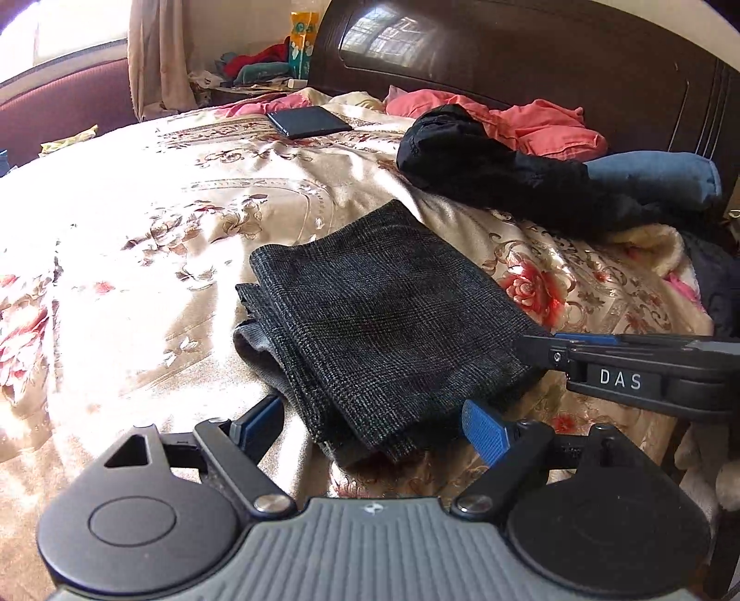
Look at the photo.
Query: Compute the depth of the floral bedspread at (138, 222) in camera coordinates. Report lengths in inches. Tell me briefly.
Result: Its depth is about 14.1 in.
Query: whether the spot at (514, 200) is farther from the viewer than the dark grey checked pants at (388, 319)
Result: Yes.
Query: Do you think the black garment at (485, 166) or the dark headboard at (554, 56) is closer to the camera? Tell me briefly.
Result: Going with the black garment.
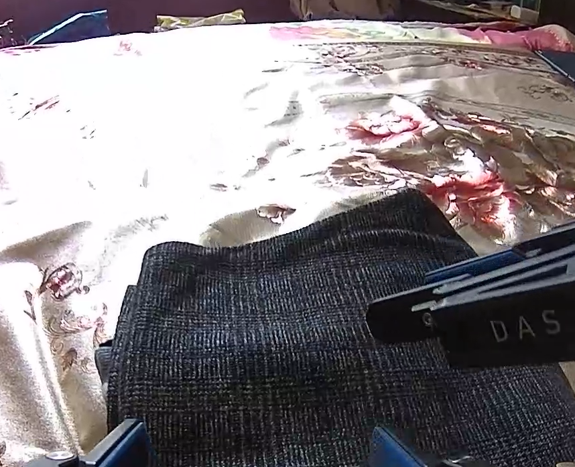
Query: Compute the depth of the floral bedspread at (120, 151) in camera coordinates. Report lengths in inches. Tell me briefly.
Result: Its depth is about 19.7 in.
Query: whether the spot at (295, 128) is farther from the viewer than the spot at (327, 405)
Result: Yes.
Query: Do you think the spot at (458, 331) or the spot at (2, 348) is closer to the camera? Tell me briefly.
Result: Going with the spot at (458, 331).
